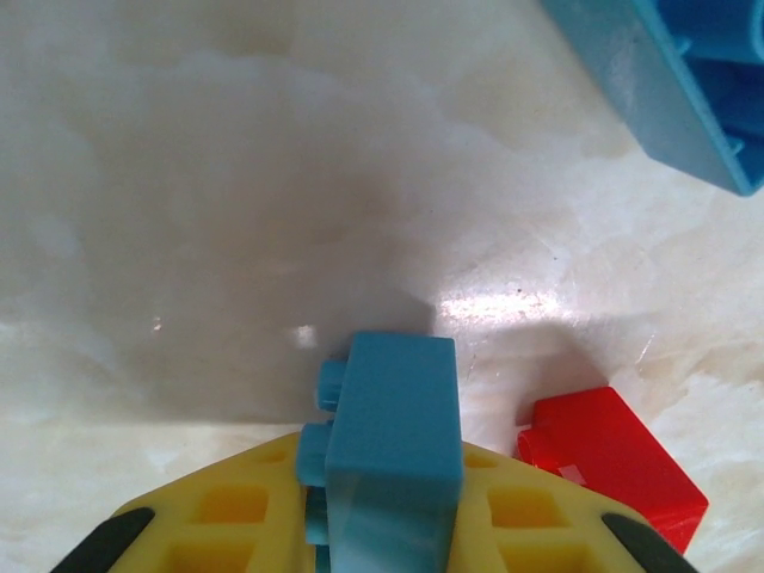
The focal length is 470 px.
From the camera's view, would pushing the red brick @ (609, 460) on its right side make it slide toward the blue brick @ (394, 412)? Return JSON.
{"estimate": "yes"}
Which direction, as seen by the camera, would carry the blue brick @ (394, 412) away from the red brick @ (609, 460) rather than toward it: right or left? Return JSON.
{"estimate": "left"}
